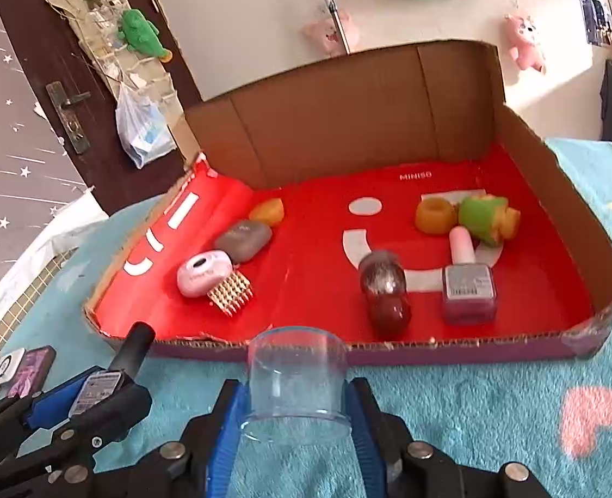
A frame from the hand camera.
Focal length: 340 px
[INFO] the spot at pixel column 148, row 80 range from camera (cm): 105.4
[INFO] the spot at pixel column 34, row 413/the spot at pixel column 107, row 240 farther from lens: spot at pixel column 107, row 240
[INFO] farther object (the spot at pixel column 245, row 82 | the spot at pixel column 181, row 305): spot at pixel column 245, row 82
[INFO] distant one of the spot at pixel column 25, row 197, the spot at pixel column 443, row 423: spot at pixel column 25, row 197
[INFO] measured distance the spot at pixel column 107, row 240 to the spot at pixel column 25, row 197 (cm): 35.7
